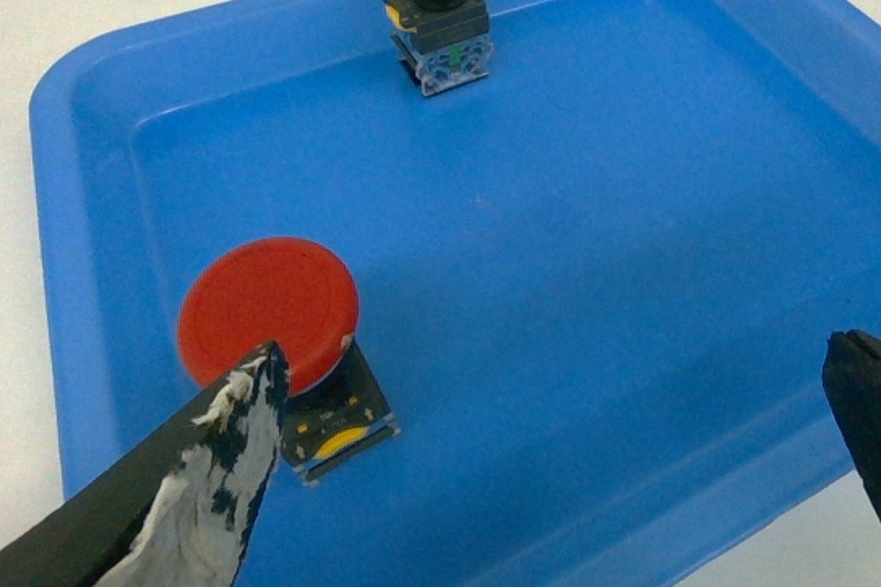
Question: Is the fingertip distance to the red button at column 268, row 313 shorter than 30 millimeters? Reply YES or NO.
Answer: NO.

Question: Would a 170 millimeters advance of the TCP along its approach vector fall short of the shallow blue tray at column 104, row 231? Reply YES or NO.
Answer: NO.

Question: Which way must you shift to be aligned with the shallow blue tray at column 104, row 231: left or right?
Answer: Left.

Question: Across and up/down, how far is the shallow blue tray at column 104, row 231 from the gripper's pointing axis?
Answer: 136 millimeters left, 43 millimeters down.

